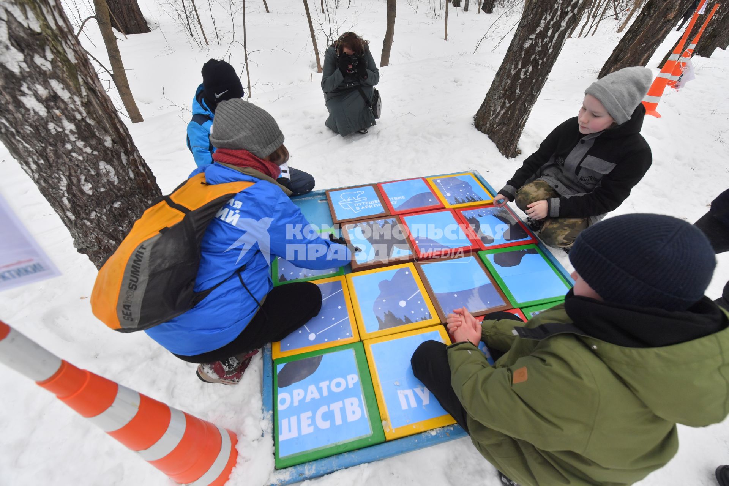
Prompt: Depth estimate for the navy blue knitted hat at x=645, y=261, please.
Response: About 25.6 inches

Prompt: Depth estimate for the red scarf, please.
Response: About 41.9 inches

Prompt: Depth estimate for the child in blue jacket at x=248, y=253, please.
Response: About 40.9 inches

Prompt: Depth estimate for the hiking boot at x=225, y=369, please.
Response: About 46.1 inches

